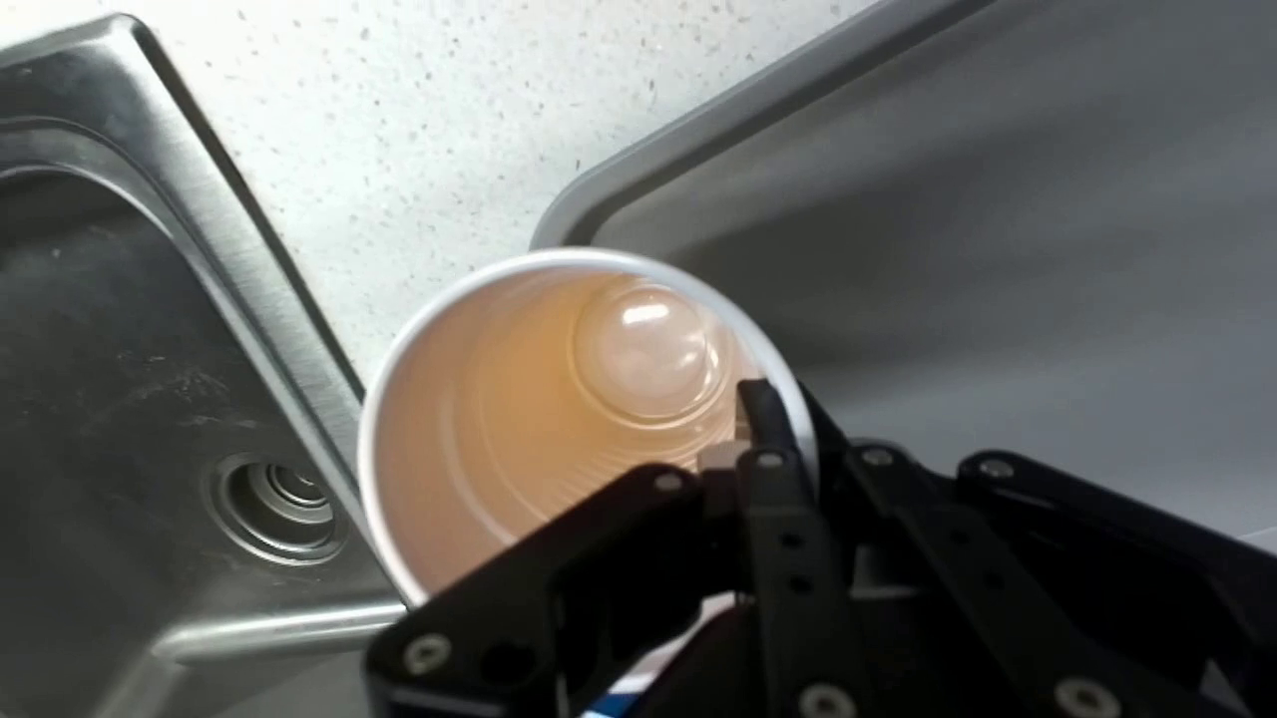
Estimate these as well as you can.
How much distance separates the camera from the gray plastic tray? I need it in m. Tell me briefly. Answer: Somewhere near 0.264 meters.
